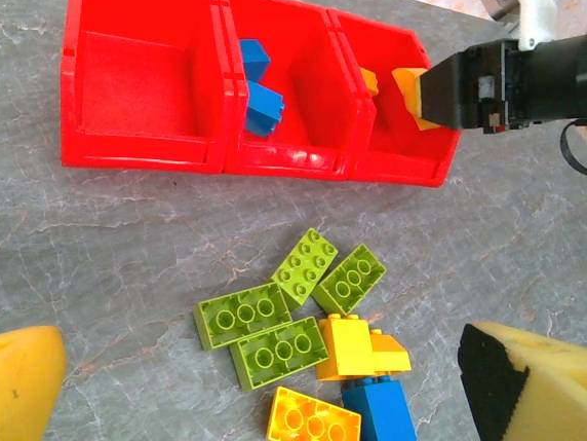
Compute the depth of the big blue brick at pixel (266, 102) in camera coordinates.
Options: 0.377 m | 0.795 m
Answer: 0.377 m
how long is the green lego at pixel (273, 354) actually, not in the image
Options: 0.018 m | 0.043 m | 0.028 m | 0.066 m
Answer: 0.066 m
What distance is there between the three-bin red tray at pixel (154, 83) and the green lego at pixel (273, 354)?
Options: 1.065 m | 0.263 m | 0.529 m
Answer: 0.263 m
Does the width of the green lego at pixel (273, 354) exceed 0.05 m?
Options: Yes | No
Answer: No
